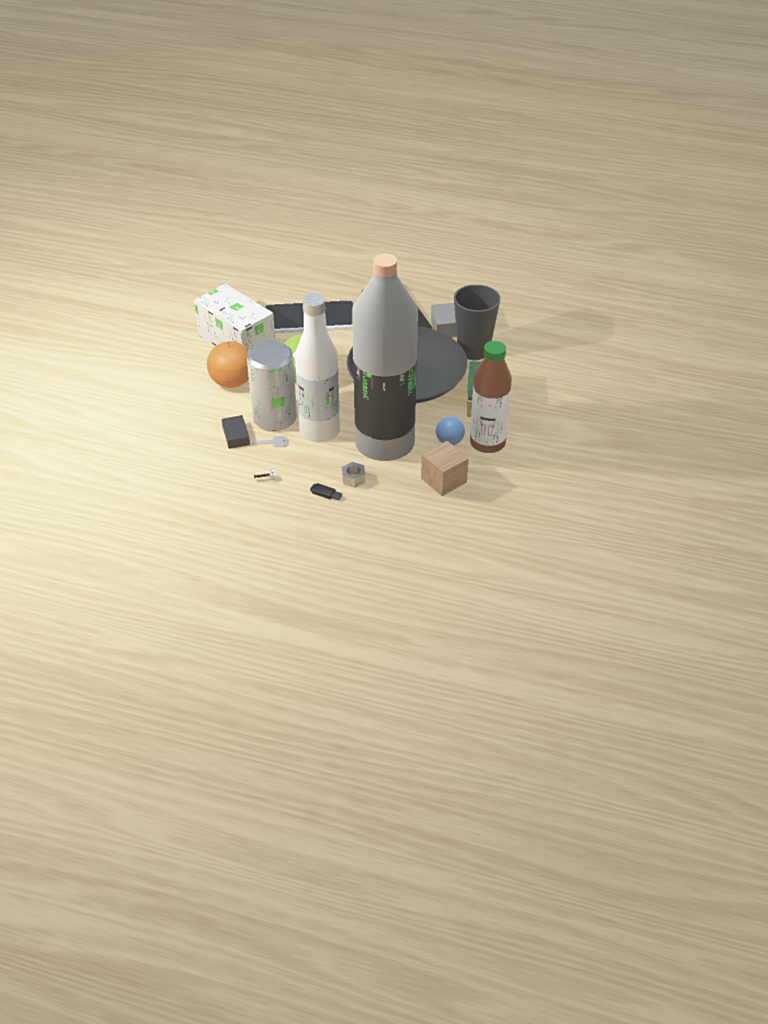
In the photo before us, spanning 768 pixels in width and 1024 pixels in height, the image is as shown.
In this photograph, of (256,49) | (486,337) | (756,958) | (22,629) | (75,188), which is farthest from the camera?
(256,49)

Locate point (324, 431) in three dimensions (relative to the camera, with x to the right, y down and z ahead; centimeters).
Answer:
(-8.7, -11.7, 180.4)

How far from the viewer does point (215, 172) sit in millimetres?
2373

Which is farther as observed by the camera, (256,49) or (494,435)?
(256,49)

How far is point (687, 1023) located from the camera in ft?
3.965

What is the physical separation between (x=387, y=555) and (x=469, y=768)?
348 mm

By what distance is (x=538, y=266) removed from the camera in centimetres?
214.6

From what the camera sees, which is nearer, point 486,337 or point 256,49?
point 486,337

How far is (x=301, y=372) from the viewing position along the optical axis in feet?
5.698

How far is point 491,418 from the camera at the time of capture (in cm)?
175.4

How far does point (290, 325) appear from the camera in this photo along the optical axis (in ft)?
6.590

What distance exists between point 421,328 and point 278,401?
0.295 metres

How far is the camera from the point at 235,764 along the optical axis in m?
1.420

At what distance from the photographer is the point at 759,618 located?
1.577 metres

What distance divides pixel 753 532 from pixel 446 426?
451mm

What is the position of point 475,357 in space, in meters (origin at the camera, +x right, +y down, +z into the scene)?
(0.144, -0.244, 1.952)

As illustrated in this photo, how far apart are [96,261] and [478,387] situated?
80.7 centimetres
